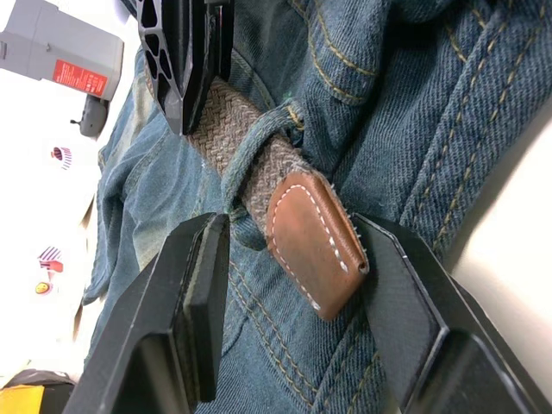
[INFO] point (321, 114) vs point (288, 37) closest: point (321, 114)
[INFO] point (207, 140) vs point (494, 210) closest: point (494, 210)
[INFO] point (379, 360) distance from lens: 8.7 centimetres
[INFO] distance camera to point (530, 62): 7.4 centimetres
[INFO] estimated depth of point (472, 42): 8.0 centimetres
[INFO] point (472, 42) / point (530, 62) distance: 1.3 centimetres
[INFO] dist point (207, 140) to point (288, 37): 5.9 centimetres
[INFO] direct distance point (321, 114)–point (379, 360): 7.1 centimetres
